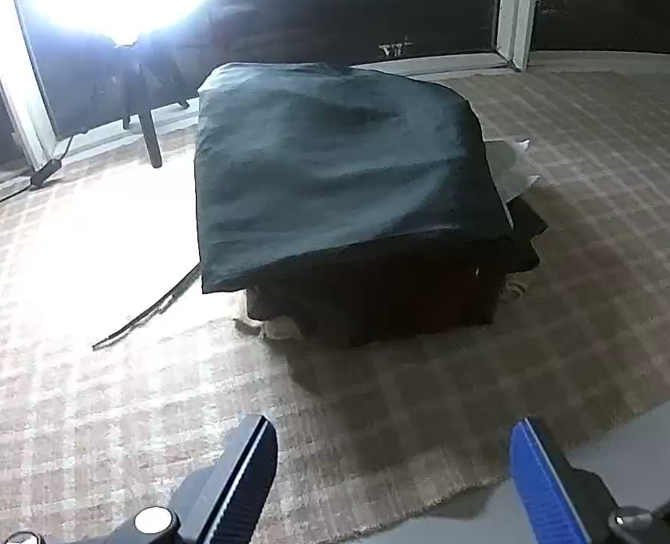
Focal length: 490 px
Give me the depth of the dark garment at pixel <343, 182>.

It's about 36.6 centimetres away.

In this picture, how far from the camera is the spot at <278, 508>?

Around 30.3 centimetres.

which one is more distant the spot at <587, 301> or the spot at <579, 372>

I think the spot at <587, 301>.

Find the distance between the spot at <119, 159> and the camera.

About 69.0 centimetres.

